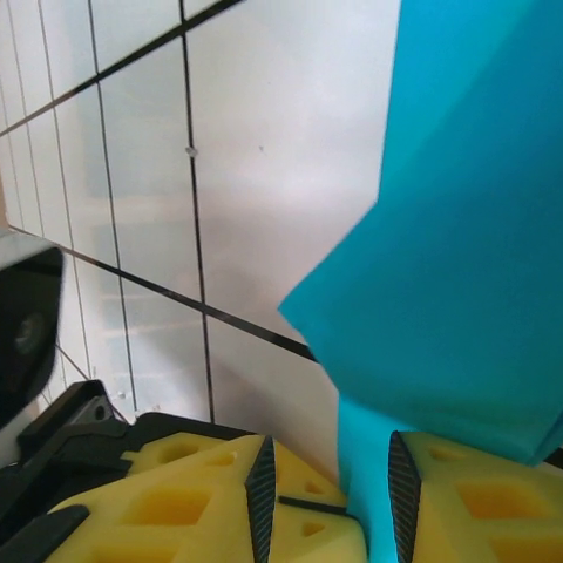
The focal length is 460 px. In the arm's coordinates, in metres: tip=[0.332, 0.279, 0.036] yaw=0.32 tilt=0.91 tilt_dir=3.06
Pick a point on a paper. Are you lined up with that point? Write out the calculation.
Paper: pixel (533, 235)
Going straight down, the gripper lands at: (392, 429)
Gap right in the picture ≈ 0.030 m
Gap up in the picture ≈ 0.044 m
Picture right, in the arm's axes = (cos(yaw), sin(yaw)) = (cos(0.32), sin(0.32)) = (0.949, 0.315)
Picture up, in the arm's axes = (-sin(yaw), cos(yaw)) = (-0.315, 0.949)
Move = gap right × picture right + gap up × picture up = 0.030 × (0.949, 0.315) + 0.044 × (-0.315, 0.949) = (0.015, 0.051) m
Target = tip + move = (0.332, 0.279) + (0.015, 0.051) = (0.347, 0.330) m
Length of the move = √(0.015² + 0.051²) = 0.053 m
Lined up (within 0.02 m)? 0.053 ≥ 0.02, so no
